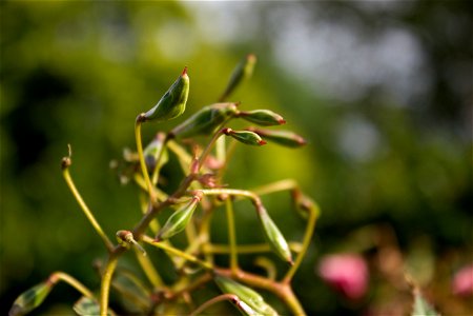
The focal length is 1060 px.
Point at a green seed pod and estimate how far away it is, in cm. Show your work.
Position in the image: (205, 120)
Opposite edges: (172, 135), (235, 105)
Size in pixels = sqrt((235 - 172)^2 + (135 - 105)^2) = 70 px
True size: about 2.2 cm
Depth = focal length * true size / size in pixels = 1060 * 2.2 / 70 = 33.3 cm
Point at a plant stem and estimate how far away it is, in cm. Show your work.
Position in the image: (247, 248)
Opposite edges: (203, 250), (301, 247)
Size in pixels = sqrt((301 - 203)^2 + (250 - 247)^2) = 98 px
True size: about 3.6 cm
Depth = focal length * true size / size in pixels = 1060 * 3.6 / 98 = 38.9 cm
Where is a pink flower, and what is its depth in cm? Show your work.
Position in the image: (346, 274)
Opposite edges: (322, 259), (367, 287)
Size in pixels = sqrt((367 - 322)^2 + (287 - 259)^2) = 53 px
True size: about 3.2 cm
Depth = focal length * true size / size in pixels = 1060 * 3.2 / 53 = 64.0 cm
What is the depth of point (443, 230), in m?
0.875
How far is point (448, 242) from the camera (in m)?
0.863
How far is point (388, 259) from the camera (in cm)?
56.5
